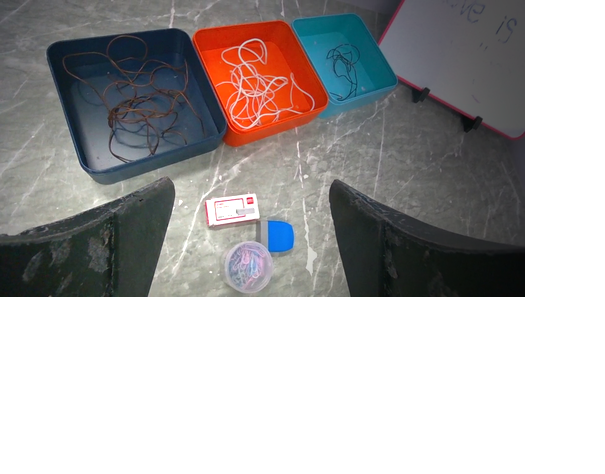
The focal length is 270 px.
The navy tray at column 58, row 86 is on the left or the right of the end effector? That's left.
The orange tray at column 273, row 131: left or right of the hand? Should be right.
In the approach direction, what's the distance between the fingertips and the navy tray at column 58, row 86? About 17.7 centimetres, forward only.
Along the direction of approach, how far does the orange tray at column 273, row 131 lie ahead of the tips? 22.0 centimetres or so.
